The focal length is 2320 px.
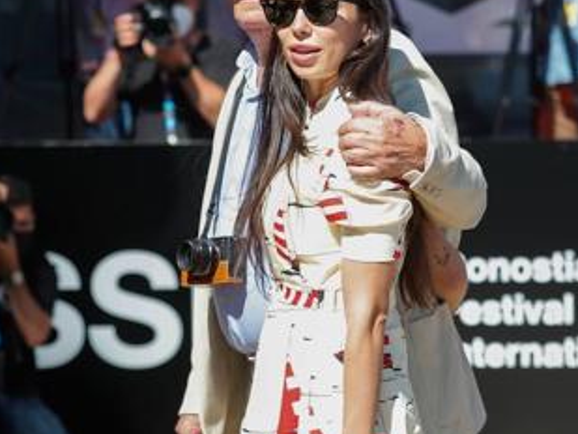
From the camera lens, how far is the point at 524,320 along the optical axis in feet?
27.0

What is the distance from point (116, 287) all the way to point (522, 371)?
4.87 ft

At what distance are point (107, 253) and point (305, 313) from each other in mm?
4227

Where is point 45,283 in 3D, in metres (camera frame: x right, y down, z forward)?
(-0.87, 0.24, 8.32)

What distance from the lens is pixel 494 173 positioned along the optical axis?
832 centimetres

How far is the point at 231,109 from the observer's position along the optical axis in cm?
470

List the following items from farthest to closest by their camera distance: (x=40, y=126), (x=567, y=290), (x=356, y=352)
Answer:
(x=40, y=126) → (x=567, y=290) → (x=356, y=352)

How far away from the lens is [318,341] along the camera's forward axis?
13.6 ft

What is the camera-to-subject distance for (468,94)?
11375 millimetres

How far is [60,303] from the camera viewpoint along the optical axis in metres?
8.35

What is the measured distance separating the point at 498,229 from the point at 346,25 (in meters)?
4.12

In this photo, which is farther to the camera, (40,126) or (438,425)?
(40,126)

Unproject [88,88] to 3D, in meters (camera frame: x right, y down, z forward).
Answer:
(-0.82, -0.53, 9.54)

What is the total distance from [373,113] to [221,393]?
80 cm

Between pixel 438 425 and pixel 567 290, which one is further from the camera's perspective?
pixel 567 290

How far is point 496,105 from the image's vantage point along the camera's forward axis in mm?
11092

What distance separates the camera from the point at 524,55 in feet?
36.9

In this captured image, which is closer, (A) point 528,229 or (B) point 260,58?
(B) point 260,58

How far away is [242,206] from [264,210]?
2.8 inches

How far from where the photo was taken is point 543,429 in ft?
27.1

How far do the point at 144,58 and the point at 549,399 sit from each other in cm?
216

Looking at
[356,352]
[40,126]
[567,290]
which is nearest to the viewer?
[356,352]

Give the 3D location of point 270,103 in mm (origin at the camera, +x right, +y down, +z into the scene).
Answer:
(-35, -212, 4346)
